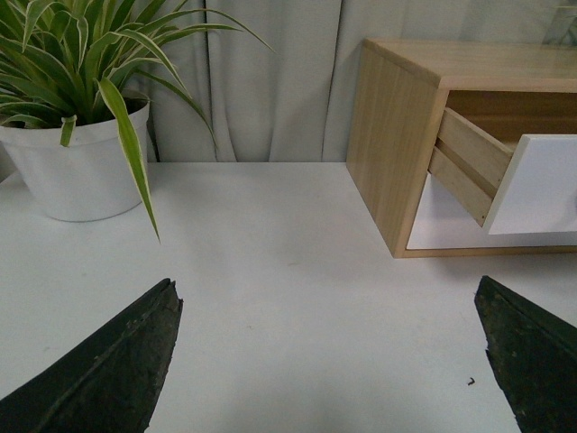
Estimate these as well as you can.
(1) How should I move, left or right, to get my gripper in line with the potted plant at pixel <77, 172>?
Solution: Left.
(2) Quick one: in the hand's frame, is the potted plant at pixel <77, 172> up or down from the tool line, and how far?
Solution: Down 9.5 centimeters.
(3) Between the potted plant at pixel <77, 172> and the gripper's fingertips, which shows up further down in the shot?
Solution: The gripper's fingertips.
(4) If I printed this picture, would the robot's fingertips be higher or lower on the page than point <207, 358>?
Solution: Higher.
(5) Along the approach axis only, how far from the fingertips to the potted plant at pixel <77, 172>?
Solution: ~31.8 centimeters.
